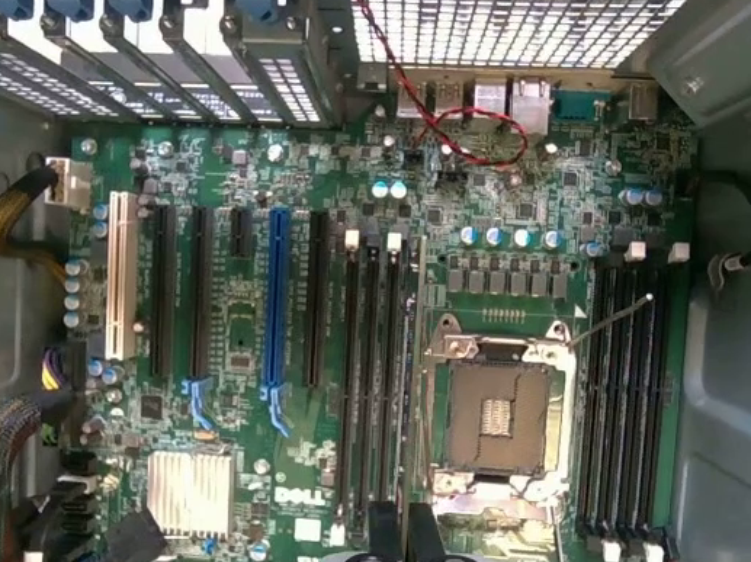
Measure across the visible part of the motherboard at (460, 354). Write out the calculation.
Actual size ≈ 30.9 cm
Endpoints: (89, 378), (682, 340)
Size in the image = √((682 − 89)² + (378 − 340)²) = 594 px
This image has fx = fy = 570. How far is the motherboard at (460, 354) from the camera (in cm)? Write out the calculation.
Distance from the camera = focal length × actual size / size in the image = 570 × 30.9 / 594 = 29.7 cm
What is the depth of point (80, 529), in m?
0.307
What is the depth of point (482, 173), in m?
0.291
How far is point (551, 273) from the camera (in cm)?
29.0
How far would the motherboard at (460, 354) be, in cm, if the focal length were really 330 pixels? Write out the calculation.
Distance from the camera = focal length × actual size / size in the image = 330 × 30.9 / 594 = 17.2 cm
